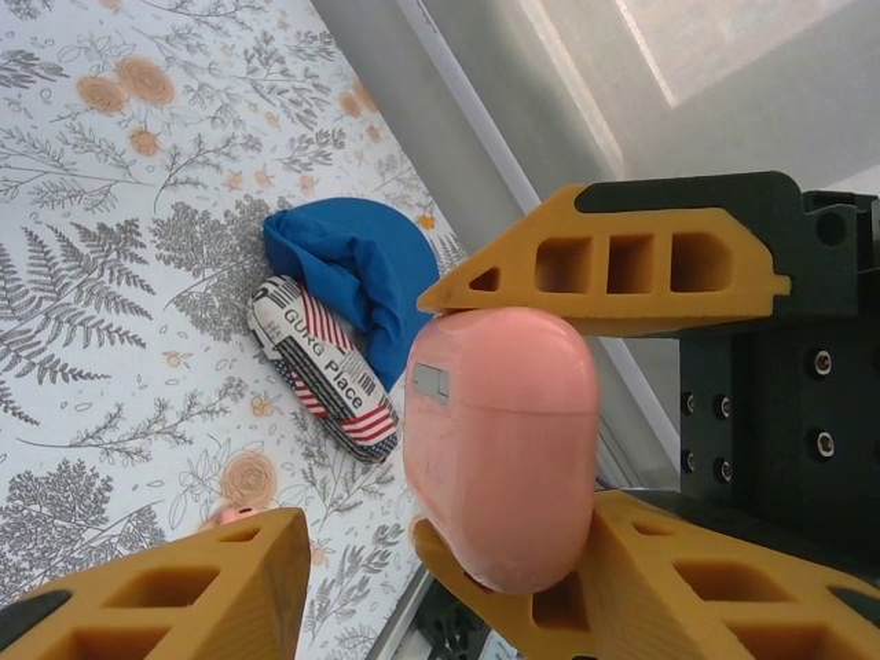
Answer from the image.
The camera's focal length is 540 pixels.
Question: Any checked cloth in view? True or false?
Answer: false

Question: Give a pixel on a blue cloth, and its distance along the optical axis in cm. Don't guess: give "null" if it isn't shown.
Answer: 351,268, 43.6 cm

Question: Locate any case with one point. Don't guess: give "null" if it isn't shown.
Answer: 502,440

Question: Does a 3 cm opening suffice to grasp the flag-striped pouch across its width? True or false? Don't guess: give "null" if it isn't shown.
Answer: false

